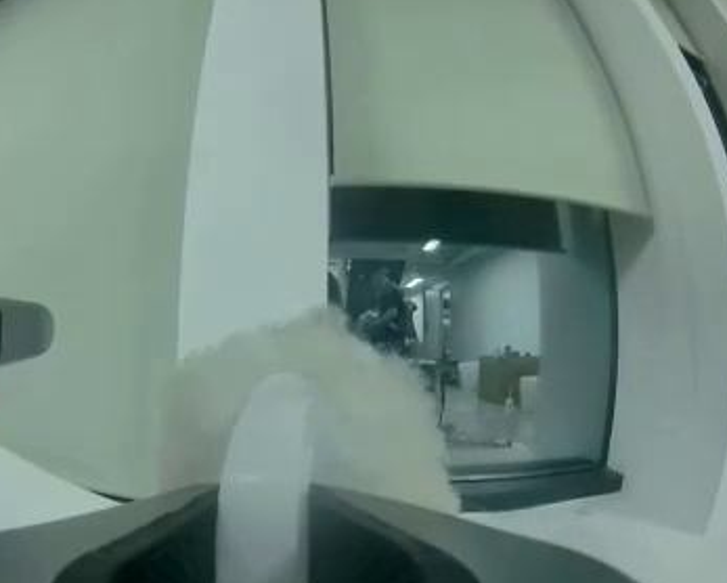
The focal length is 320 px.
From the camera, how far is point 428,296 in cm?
58.9

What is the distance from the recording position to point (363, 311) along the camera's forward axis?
568mm

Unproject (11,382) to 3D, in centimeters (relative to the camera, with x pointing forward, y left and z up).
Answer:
(45.3, 84.3, -20.7)

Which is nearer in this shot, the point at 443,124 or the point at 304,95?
the point at 304,95

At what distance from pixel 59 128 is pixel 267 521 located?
3.506 ft

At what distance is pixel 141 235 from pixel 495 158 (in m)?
0.780

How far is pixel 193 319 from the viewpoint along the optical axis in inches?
15.78

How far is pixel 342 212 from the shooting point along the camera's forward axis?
0.589 meters

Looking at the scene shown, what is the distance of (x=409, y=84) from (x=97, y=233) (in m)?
0.781

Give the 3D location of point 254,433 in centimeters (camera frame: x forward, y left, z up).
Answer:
(9.5, 3.5, -4.8)

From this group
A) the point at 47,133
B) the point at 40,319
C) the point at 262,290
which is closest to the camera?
the point at 40,319

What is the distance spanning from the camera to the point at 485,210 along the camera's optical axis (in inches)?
24.80

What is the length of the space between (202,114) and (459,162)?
488mm

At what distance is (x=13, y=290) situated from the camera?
0.498m

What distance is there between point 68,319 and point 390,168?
2.535 ft

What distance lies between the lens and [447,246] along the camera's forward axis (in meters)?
0.608

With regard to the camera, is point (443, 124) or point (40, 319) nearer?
point (40, 319)

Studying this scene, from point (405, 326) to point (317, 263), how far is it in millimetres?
219

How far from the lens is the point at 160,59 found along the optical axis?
25.72 inches

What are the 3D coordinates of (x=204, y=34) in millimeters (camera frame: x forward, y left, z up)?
(676, 386, 719)

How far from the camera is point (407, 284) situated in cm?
58.6

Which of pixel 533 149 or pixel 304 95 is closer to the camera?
pixel 304 95

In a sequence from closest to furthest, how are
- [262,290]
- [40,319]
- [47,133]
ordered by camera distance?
[40,319] < [262,290] < [47,133]
